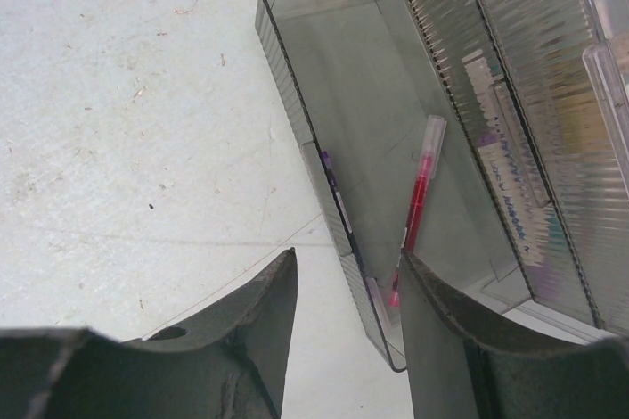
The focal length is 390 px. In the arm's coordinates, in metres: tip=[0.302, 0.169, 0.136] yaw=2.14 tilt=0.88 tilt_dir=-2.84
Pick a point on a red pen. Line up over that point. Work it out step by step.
Red pen: at (436, 122)
Going straight down, the gripper lands at: (295, 228)
Error right in the picture ≈ 0.100 m
Error up in the picture ≈ 0.075 m
Picture right, in the arm's axes = (cos(yaw), sin(yaw)) = (cos(2.14), sin(2.14)) = (-0.539, 0.842)
Picture up, in the arm's axes = (-sin(yaw), cos(yaw)) = (-0.842, -0.539)
Move = error right * picture right + error up * picture up = 0.100 * (-0.539, 0.842) + 0.075 * (-0.842, -0.539) = (-0.117, 0.044) m
New position = tip + move = (0.302, 0.169) + (-0.117, 0.044) = (0.185, 0.213) m
Distance to move = sqrt((-0.117)^2 + 0.044^2) = 0.125 m
Lined up before moving (within 0.02 m)? 0.125 >= 0.02, so no
